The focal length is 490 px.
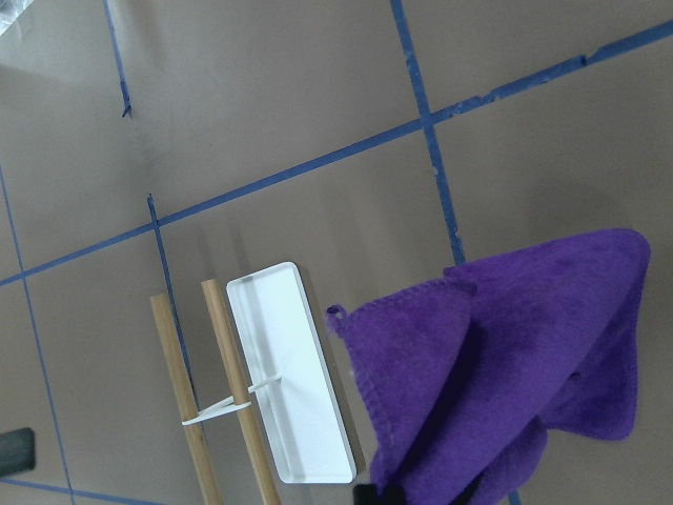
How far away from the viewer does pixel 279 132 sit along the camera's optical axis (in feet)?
1.719

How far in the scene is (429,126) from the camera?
1.414 feet

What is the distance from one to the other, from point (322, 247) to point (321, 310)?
2.70 inches

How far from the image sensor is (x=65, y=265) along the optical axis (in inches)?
31.54

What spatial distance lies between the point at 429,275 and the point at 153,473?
557 millimetres

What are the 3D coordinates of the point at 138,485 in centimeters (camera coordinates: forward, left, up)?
(75.6, 31.1, -36.6)

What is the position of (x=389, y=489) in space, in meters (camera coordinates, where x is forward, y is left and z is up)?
(0.168, -0.018, -0.083)

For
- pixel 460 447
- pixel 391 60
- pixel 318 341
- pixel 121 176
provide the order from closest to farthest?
pixel 460 447, pixel 391 60, pixel 318 341, pixel 121 176

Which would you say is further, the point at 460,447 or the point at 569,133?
the point at 569,133

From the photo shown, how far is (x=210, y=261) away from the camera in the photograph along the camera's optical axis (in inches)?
23.93

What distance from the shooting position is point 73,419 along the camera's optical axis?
847 mm

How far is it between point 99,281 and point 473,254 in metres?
0.589

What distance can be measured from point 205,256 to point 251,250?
80 millimetres

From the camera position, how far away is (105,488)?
0.812m

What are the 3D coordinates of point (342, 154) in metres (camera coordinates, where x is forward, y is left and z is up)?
(0.484, -0.004, 0.096)

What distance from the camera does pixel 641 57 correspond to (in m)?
0.339

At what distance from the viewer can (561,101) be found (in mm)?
371

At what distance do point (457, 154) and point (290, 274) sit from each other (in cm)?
22.1

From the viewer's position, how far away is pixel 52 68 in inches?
29.76

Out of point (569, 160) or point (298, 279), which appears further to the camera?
point (298, 279)

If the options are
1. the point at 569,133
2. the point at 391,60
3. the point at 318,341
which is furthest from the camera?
the point at 318,341

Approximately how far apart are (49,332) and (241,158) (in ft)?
1.827

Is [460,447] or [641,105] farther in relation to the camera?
[641,105]
